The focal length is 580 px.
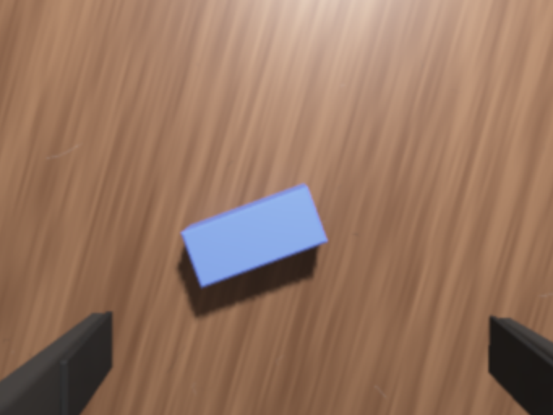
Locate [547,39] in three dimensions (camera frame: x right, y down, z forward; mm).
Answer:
(130, -81, 280)

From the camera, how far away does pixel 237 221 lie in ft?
0.83

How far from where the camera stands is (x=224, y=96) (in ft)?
0.92

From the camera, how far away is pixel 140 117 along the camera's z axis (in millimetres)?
282

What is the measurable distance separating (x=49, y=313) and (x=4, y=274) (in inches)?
1.17

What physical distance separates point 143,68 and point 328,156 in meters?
0.10

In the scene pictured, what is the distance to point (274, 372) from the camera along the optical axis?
0.29 m

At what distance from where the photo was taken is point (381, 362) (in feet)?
0.96

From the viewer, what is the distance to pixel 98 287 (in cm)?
28.9

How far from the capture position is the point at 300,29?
0.915ft

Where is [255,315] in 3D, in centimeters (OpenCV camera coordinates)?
(-1.0, 5.3, 29.1)

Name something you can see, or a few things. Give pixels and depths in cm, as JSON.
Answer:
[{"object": "block", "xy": [253, 235], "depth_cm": 25.5}]

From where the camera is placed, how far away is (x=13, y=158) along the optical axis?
28.3cm
